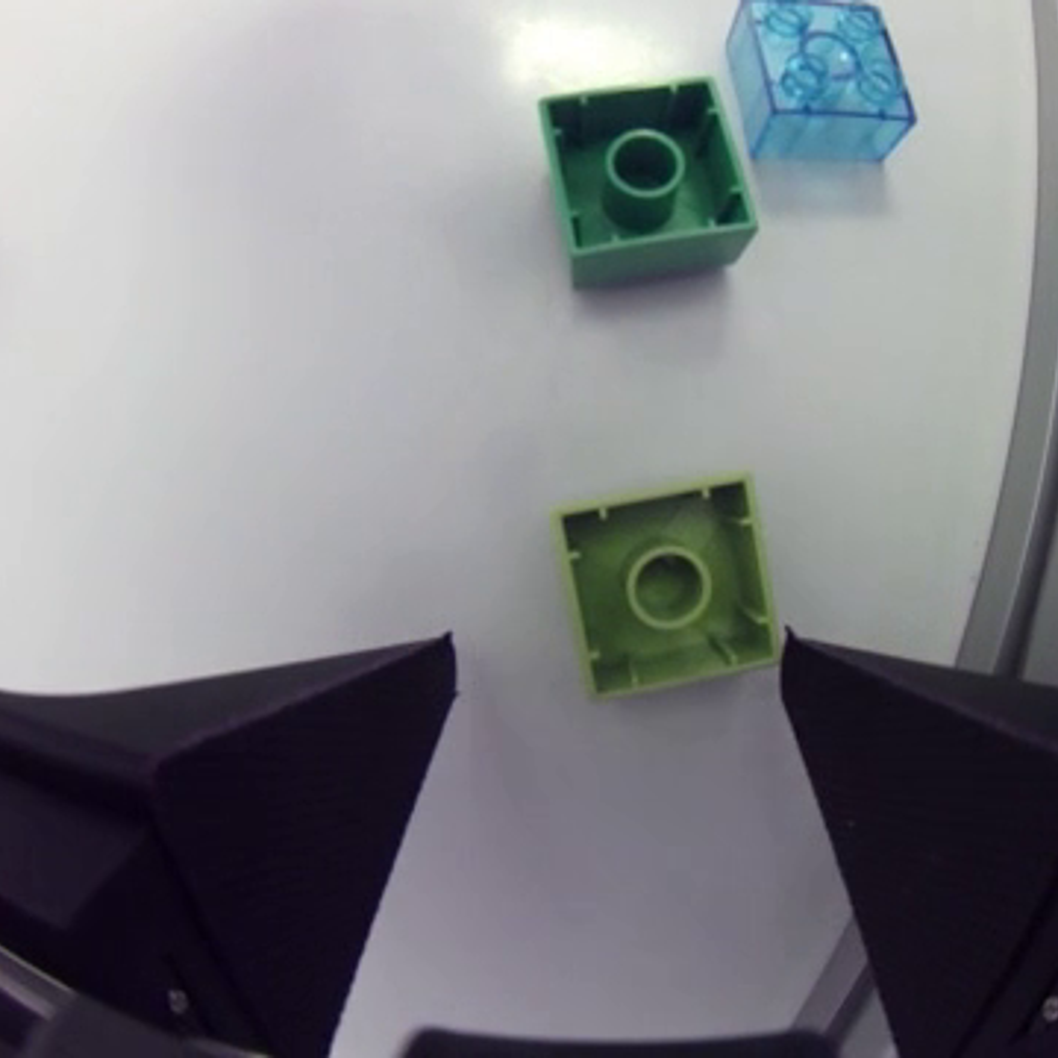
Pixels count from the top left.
> Width of the green brick @ (665, 568) please.
Somewhere near 3.2 centimetres.
